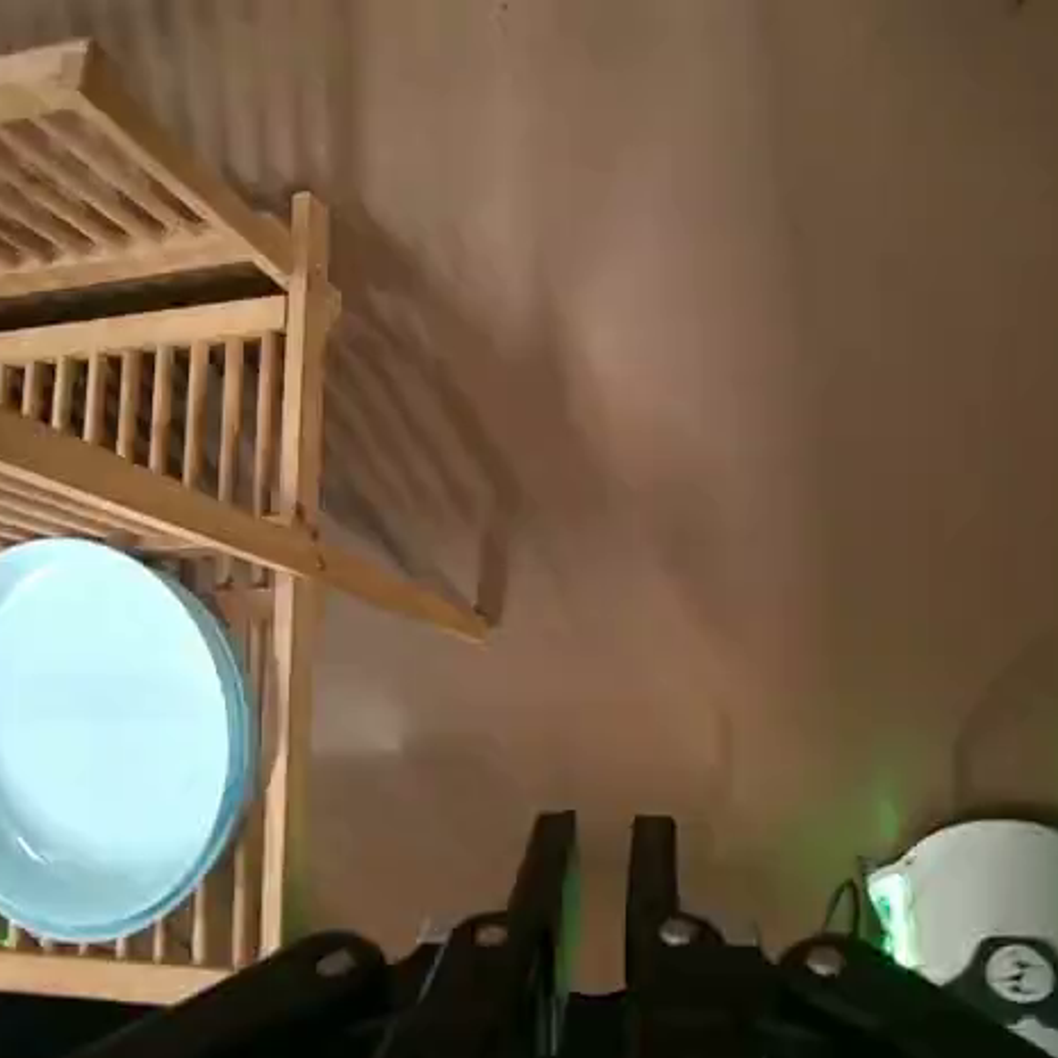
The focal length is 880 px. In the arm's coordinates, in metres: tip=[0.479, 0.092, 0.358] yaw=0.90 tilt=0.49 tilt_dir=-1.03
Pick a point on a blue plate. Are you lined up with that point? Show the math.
Blue plate: pixel (89, 717)
Where the gripper would land: (766, 286)
Gap right in the image ≈ -0.316 m
Gap up in the image ≈ -0.178 m
Image right, in the arm's axes = (cos(yaw), sin(yaw)) = (cos(0.90), sin(0.90)) = (0.622, 0.783)
Image up, in the arm's axes = (-sin(yaw), cos(yaw)) = (-0.783, 0.622)
Move = gap right · image right + gap up · image up = -0.316 · (0.622, 0.783) + (-0.178) · (-0.783, 0.622) = (-0.057, -0.358) m
Goal = tip + move = (0.479, 0.092) + (-0.057, -0.358) = (0.422, -0.266) m
Length of the move = √((-0.057)² + (-0.358)²) = 0.363 m
Lined up (within 0.02 m)? 0.363 ≥ 0.02, so no
